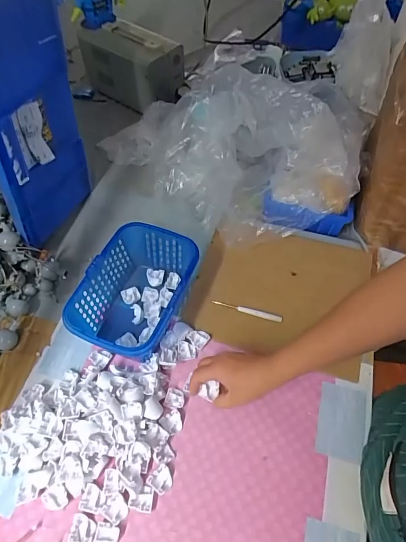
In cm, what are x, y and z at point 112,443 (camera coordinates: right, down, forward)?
(-12.9, 24.5, 53.0)

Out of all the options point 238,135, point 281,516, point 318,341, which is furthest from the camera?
point 238,135

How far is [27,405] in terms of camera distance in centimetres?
57.3

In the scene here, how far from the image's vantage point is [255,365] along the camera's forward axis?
48.1 cm

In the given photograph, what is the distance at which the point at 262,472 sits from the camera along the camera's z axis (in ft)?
1.770

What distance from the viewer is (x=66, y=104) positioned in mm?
671

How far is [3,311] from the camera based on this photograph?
2.094 feet

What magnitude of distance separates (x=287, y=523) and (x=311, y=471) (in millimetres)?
76

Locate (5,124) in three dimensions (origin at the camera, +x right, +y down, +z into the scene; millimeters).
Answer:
(-284, -210, 534)

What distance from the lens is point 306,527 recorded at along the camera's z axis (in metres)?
0.501

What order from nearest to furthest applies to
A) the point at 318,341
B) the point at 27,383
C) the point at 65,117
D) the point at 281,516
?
the point at 318,341 → the point at 281,516 → the point at 27,383 → the point at 65,117

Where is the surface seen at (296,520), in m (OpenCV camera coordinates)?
(0.128, 0.339, 0.506)

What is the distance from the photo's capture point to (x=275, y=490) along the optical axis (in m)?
0.524

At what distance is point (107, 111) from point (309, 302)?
2.456ft

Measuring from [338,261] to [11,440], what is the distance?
0.645m

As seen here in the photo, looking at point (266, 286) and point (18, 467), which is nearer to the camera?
point (18, 467)

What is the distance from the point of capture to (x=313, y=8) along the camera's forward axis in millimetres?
1036

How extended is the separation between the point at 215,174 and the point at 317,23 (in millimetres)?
704

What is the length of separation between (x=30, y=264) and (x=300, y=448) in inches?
22.24

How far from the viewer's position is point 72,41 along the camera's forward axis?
1034 millimetres

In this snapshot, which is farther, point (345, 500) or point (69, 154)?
point (69, 154)

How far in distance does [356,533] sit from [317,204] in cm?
50.7

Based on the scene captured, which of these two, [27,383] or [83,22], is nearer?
[27,383]
